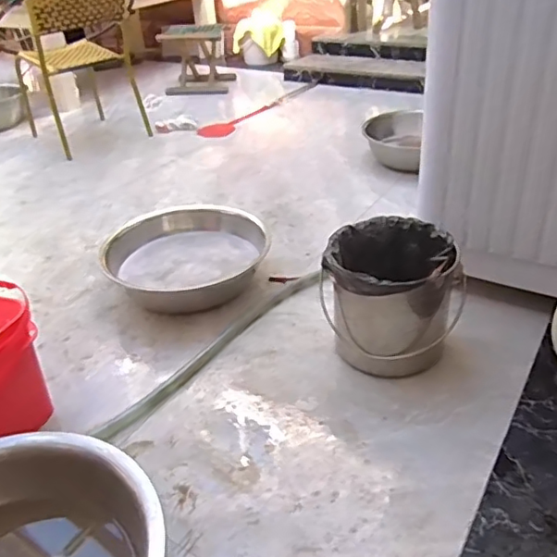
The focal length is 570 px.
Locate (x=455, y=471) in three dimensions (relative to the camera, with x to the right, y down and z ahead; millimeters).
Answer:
(278, 302, 887)

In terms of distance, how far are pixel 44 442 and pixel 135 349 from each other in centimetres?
43.4

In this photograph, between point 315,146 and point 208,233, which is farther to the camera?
point 315,146

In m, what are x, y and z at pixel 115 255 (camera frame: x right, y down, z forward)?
(-0.366, -0.051, 1.269)

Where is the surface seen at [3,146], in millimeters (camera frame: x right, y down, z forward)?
(-1100, -527, 2262)

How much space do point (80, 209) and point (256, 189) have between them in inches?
21.30

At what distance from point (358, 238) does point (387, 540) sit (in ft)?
1.774

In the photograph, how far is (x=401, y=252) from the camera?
1.108 m

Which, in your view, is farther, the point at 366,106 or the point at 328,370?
the point at 366,106

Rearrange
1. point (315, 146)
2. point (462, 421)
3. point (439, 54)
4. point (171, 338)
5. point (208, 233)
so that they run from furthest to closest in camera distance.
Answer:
point (315, 146) → point (208, 233) → point (171, 338) → point (439, 54) → point (462, 421)

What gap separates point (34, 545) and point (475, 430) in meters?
0.683

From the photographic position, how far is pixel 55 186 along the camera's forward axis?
1898mm

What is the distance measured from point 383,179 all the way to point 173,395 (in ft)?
3.483

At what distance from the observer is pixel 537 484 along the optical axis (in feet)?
2.792

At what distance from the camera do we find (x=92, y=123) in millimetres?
2516

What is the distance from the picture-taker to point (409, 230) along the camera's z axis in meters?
1.105

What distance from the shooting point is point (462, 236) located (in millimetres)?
1177

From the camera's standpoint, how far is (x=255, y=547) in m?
0.794

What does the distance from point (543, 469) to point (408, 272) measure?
0.417m

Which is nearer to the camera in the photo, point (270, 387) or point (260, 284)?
point (270, 387)

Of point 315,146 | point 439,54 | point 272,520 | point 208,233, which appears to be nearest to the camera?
point 272,520

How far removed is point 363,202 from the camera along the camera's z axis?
164.8 centimetres

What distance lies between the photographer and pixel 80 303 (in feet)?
4.318
